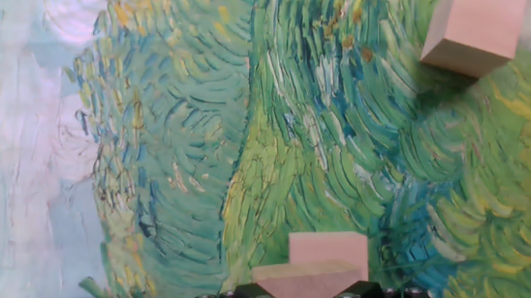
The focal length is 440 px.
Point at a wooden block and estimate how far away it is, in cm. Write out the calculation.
Pixel: (313, 245)
Opposite edges: (289, 256), (367, 256)
Size in pixels = 367 - 289 = 78 px
Physical size ≈ 6.2 cm
Depth = focal length × physical size / size in pixels = 440 × 6.2 / 78 = 35.0 cm
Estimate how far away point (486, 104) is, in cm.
41.5
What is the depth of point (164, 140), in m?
0.389
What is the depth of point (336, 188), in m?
0.398
